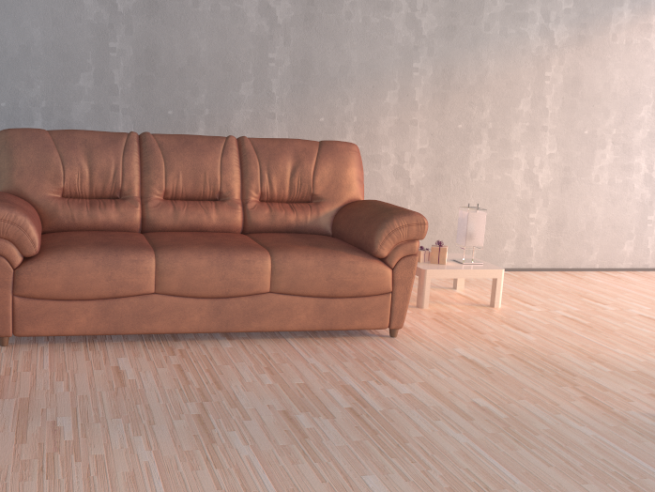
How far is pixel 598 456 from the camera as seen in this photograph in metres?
2.95

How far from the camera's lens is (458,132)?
6.13 metres

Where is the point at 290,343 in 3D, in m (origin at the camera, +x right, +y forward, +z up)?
(-0.18, 4.08, -0.48)

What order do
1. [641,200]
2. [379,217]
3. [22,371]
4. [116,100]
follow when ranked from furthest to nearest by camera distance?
1. [641,200]
2. [116,100]
3. [379,217]
4. [22,371]

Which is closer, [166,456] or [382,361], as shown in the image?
[166,456]

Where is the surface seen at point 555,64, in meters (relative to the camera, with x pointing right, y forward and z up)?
(1.67, 6.29, 1.33)

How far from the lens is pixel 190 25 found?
539 cm

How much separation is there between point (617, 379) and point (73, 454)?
2469mm

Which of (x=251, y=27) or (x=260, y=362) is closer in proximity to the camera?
(x=260, y=362)

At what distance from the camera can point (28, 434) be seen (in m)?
2.75

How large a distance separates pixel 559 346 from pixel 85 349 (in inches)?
93.6

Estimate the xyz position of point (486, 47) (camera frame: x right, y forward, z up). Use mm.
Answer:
(1132, 6087, 1419)

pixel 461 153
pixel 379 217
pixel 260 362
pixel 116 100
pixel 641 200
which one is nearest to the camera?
pixel 260 362

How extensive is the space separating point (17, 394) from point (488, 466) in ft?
5.77

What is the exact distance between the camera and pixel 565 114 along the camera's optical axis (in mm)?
6386

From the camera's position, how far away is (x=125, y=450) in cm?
269

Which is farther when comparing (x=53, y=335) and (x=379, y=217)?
(x=379, y=217)

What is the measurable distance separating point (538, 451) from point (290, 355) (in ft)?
4.30

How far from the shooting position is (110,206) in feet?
14.2

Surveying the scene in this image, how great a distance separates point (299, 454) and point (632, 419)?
142cm

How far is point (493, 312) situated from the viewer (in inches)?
199

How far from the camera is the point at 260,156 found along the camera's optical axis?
4.69 meters

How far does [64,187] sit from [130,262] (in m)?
0.81
